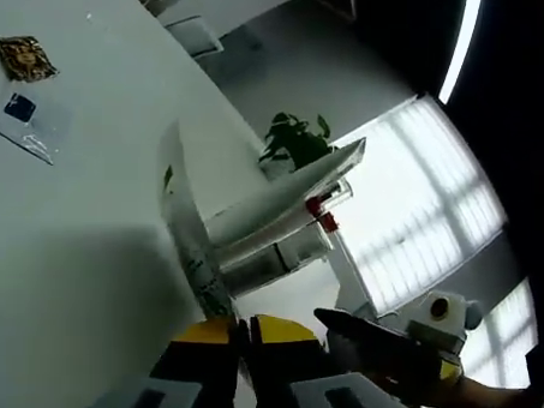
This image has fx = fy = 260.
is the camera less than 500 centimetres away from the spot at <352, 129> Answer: Yes.
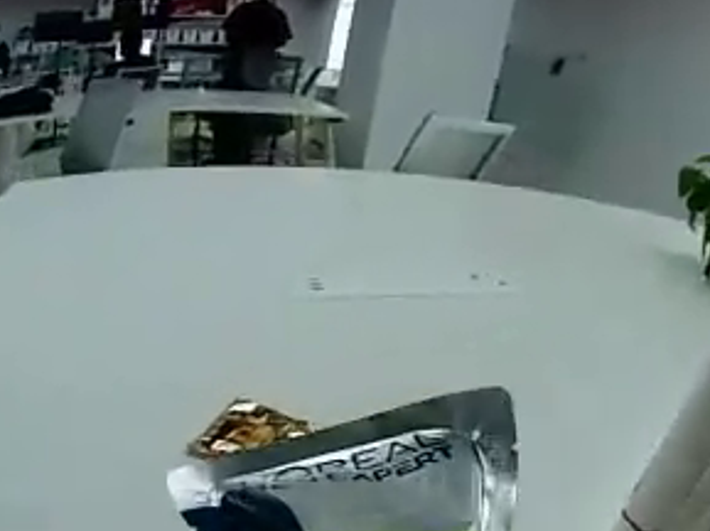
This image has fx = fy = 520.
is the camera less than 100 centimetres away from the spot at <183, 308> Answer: Yes.
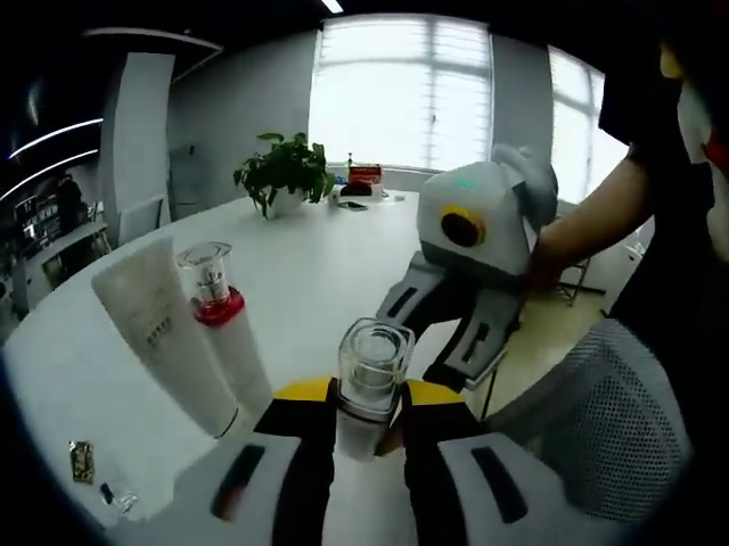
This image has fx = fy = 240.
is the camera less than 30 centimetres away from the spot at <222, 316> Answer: Yes.
